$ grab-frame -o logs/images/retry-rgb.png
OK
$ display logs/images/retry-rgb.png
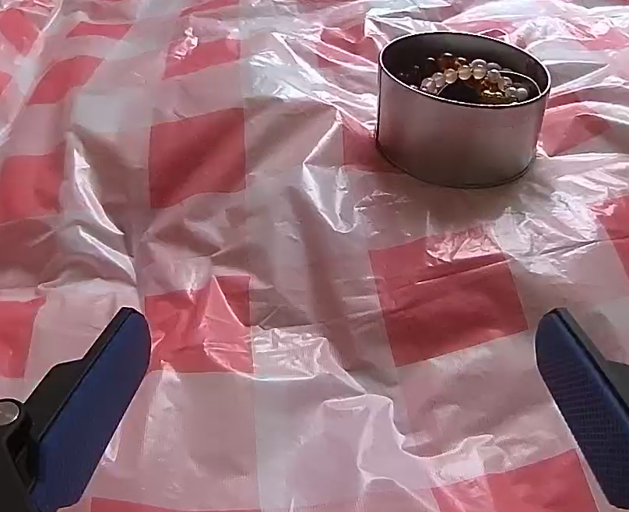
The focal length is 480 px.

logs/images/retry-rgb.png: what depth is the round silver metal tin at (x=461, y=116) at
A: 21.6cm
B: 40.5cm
A

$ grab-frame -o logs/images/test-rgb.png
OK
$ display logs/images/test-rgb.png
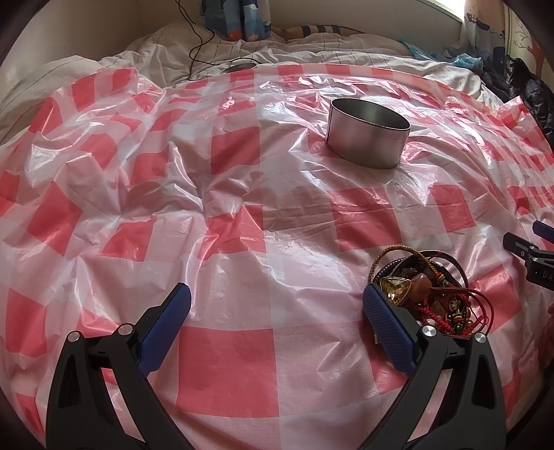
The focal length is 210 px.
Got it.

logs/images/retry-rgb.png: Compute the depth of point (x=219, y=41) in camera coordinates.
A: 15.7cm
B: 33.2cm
B

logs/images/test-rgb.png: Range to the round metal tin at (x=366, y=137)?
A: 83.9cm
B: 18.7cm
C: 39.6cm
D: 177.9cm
B

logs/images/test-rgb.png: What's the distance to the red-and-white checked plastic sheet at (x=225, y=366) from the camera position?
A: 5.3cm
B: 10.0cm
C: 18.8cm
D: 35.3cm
B

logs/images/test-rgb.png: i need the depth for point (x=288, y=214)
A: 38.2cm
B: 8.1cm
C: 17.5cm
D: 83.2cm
C

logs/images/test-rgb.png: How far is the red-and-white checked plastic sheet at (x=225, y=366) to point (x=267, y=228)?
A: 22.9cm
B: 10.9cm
B

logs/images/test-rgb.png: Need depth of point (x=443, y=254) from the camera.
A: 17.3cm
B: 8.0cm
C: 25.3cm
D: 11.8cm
D

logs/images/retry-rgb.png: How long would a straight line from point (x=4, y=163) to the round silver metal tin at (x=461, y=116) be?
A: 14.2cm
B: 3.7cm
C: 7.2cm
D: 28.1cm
D

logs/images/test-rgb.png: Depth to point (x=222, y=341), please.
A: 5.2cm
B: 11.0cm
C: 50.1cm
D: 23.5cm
B

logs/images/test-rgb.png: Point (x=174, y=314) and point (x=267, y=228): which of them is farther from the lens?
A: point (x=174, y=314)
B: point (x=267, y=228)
B

